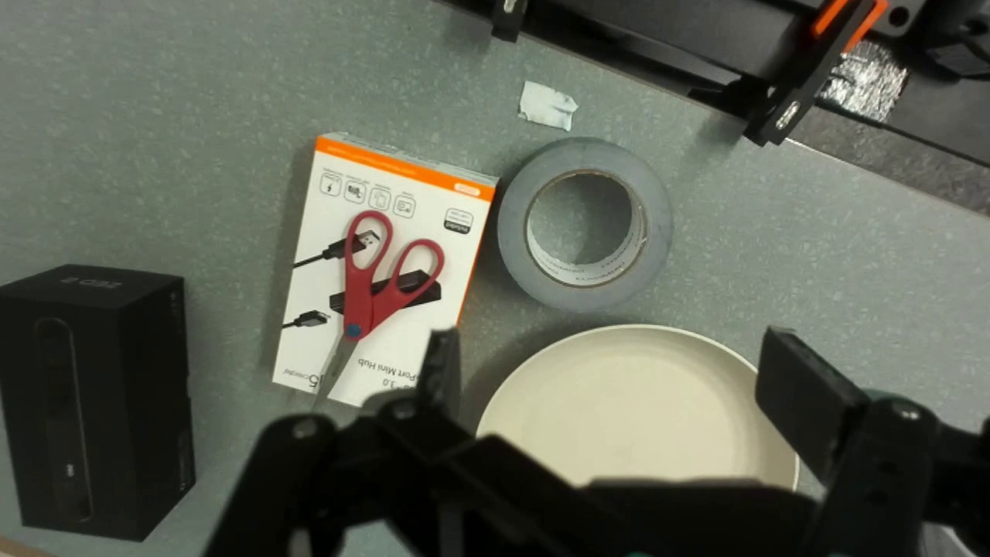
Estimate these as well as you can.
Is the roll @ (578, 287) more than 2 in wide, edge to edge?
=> yes
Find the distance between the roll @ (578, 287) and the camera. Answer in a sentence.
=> From where the picture was taken, the roll @ (578, 287) is about 39.9 cm away.
